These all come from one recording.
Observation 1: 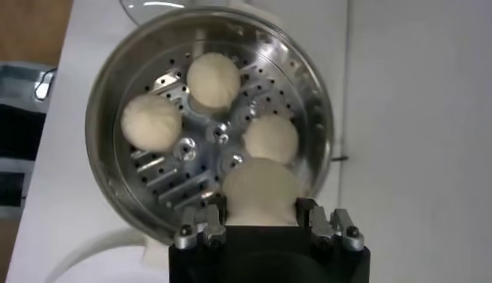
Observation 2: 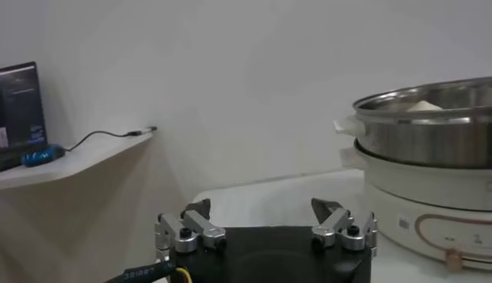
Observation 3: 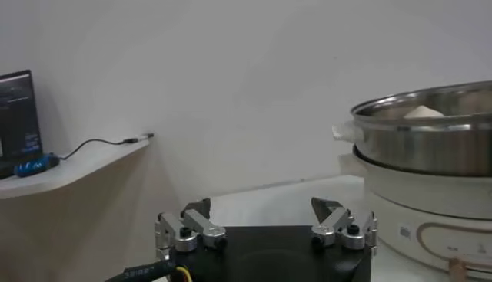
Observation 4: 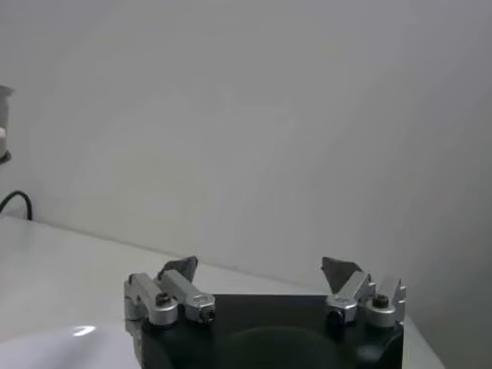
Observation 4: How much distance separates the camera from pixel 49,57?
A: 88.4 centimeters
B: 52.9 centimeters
B
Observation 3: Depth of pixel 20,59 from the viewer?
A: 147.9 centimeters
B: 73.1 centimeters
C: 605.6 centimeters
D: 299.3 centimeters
B
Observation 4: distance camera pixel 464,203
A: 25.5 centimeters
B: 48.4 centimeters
B
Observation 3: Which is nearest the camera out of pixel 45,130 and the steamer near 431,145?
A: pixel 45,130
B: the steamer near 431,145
B
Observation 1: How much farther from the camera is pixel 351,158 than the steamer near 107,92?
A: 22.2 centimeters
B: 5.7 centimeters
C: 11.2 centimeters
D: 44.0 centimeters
A
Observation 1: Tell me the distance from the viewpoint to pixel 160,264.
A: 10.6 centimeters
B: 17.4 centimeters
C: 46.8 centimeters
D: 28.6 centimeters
D
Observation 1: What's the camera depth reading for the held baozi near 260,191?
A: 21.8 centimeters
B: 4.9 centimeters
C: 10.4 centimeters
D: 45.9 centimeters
A
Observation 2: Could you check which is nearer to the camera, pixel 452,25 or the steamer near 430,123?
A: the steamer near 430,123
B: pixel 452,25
A
